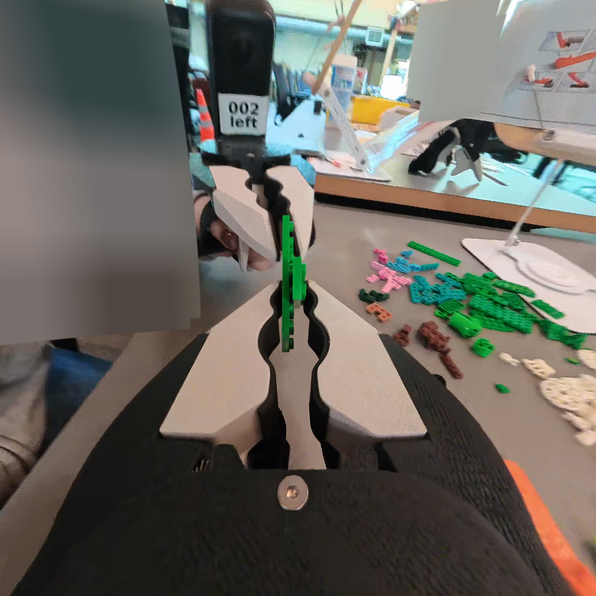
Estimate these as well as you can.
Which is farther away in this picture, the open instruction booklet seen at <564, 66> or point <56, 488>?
the open instruction booklet seen at <564, 66>
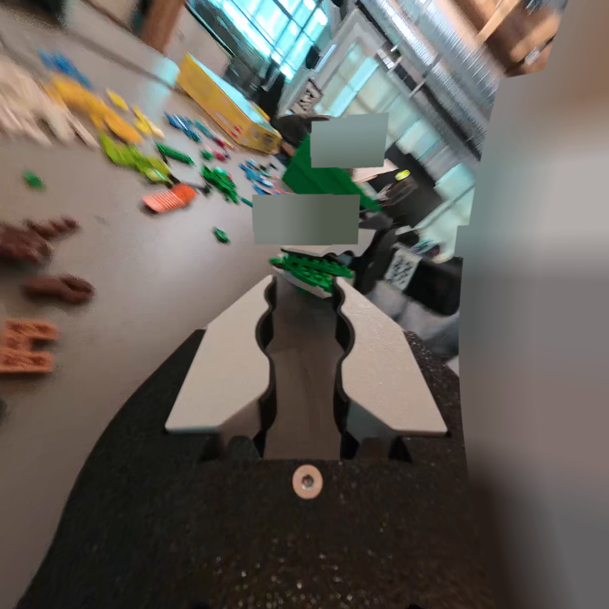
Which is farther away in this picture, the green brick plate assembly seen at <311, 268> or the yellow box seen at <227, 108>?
the yellow box
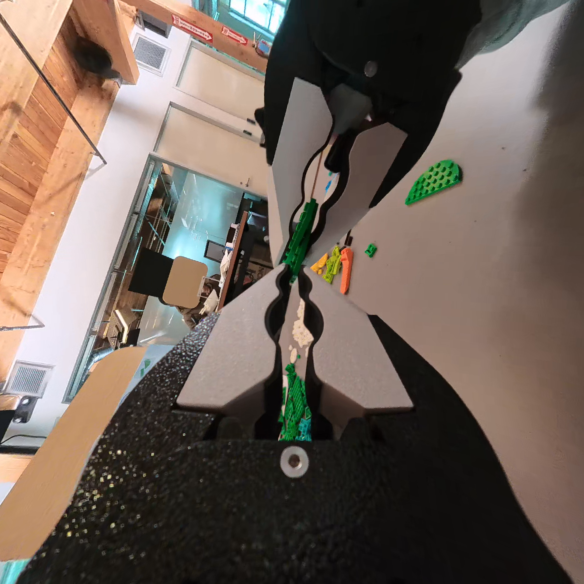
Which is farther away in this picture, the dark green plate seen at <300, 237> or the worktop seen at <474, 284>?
the worktop
